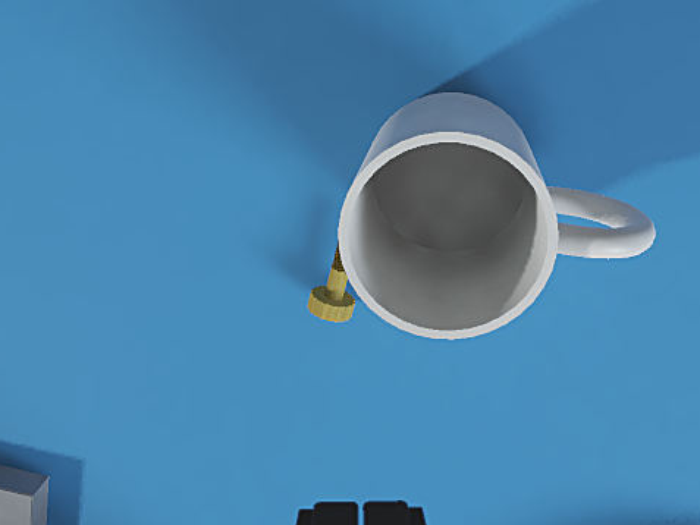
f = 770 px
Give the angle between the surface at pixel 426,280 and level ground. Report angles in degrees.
90°.

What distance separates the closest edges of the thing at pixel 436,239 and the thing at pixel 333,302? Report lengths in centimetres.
0.7 cm.

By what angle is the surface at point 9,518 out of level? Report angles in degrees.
0°.

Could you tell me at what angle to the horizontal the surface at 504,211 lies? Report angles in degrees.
1°.

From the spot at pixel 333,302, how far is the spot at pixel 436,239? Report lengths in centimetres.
4.9 cm.

